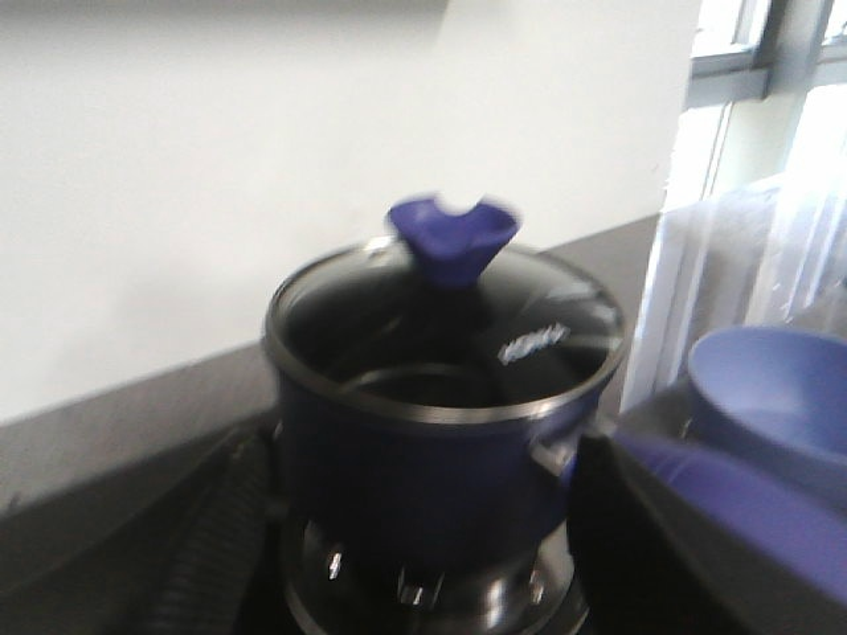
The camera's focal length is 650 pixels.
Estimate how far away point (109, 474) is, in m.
0.416
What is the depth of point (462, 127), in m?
0.608
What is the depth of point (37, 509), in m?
0.390
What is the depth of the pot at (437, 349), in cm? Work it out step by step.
Actual span ≈ 16.8 cm
Opposite edges: (363, 560), (490, 203)
Span in the image = sqrt((490 - 363)^2 + (560 - 203)^2) = 379 px
Distance from the camera = focal length * actual span / span in the image = 650 * 16.8 / 379 = 28.8 cm
